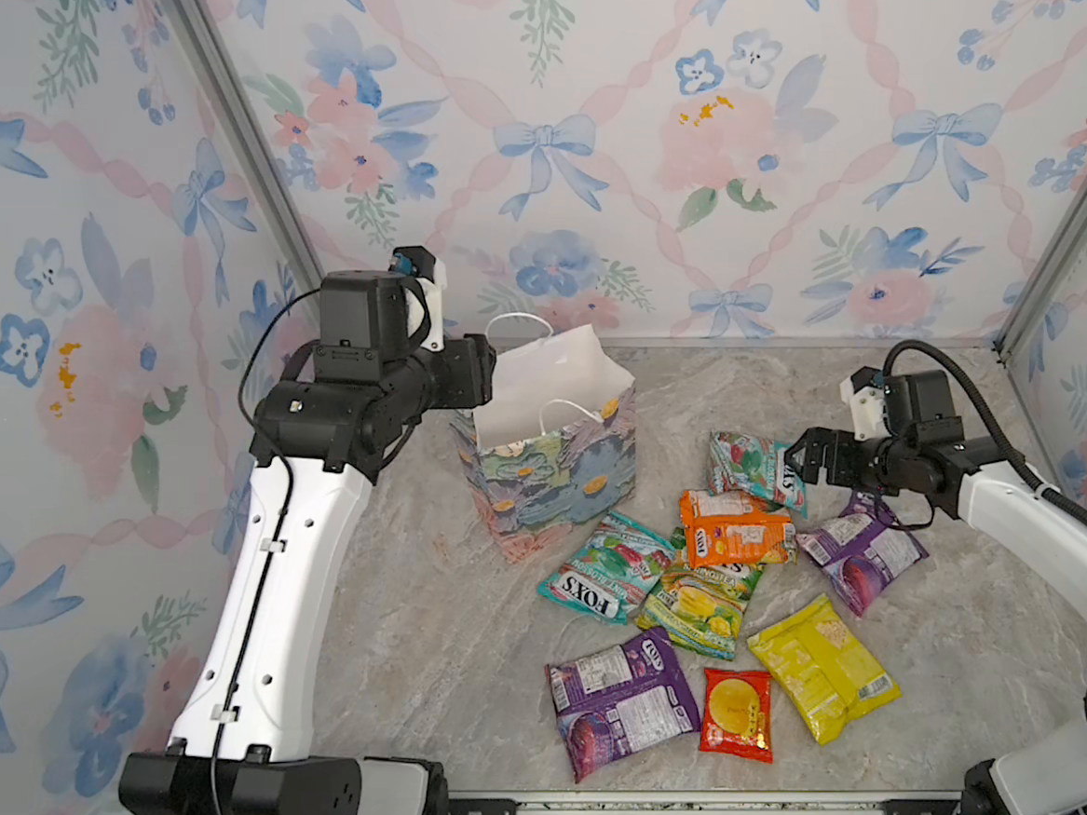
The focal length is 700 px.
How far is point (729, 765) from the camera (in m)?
0.81
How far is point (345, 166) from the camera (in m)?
1.00
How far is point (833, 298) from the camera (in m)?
1.20
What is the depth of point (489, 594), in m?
0.93
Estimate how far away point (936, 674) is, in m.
0.87
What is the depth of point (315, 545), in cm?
43.6
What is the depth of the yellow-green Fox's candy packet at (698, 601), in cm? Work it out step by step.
True size ≈ 12.5 cm
Edges: (652, 586), (745, 616)
Apparent size = √((745 − 652)² + (616 − 586)²) = 98 px
Depth = focal length × true size / apparent size = 700 × 12.5 / 98 = 89.3 cm
